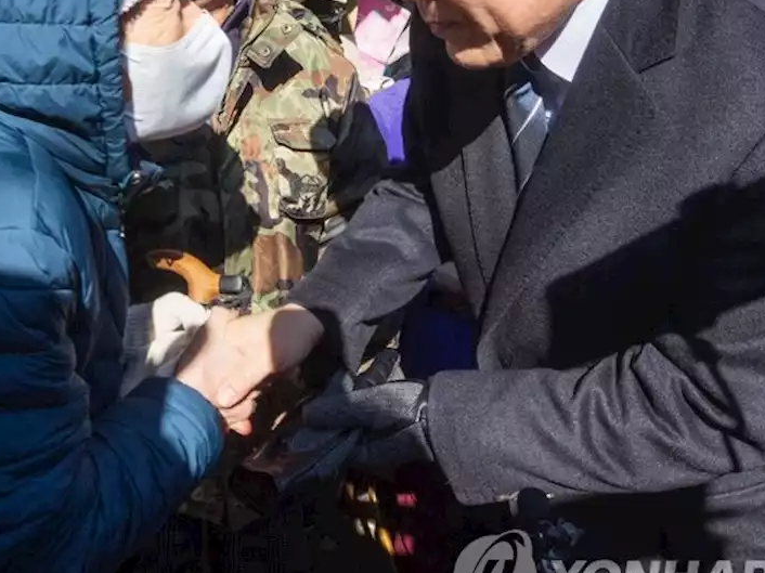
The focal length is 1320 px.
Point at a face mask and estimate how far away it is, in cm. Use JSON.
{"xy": [177, 81], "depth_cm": 138.5}
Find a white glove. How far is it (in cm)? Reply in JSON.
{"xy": [159, 337], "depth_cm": 159.6}
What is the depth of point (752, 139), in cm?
129.6
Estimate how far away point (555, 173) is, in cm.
142.7
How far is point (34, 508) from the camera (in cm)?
119.7
